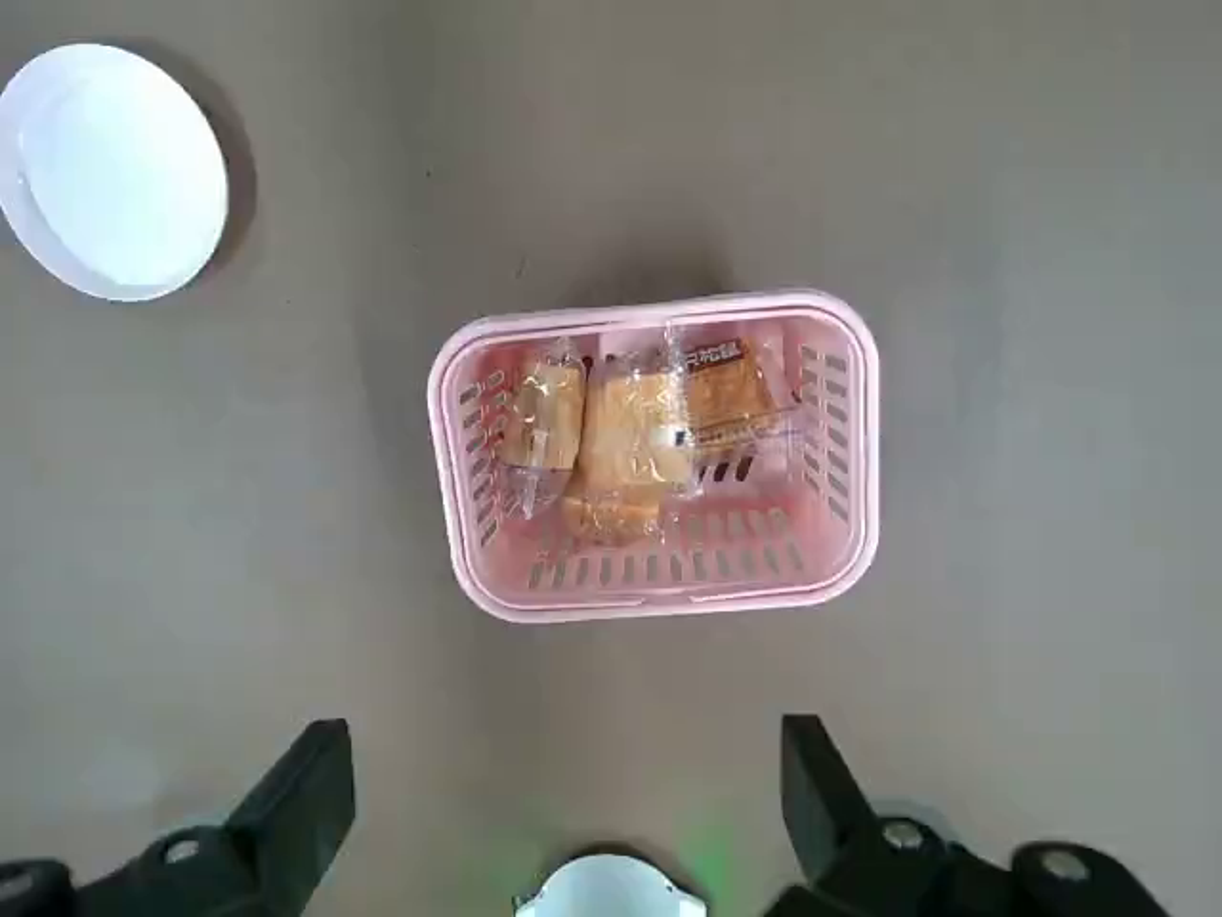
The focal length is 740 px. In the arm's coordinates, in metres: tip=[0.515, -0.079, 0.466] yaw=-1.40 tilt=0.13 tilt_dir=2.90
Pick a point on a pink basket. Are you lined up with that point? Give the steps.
Pink basket: at (770, 539)
Where the gripper would land: (630, 420)
Error right in the picture: about 0.100 m
Error up in the picture: about -0.090 m
Picture right, in the arm's axes = (cos(yaw), sin(yaw)) = (cos(-1.40), sin(-1.40)) = (0.170, -0.985)
Picture up, in the arm's axes = (-sin(yaw), cos(yaw)) = (0.985, 0.170)
Move = error right * picture right + error up * picture up = 0.100 * (0.170, -0.985) + (-0.090) * (0.985, 0.170) = (-0.072, -0.114) m
Target = tip + move = (0.515, -0.079) + (-0.072, -0.114) = (0.443, -0.193) m
Length of the move = sqrt((-0.072)^2 + (-0.114)^2) = 0.135 m
Lined up (within 0.02 m)? 0.135 >= 0.02, so no
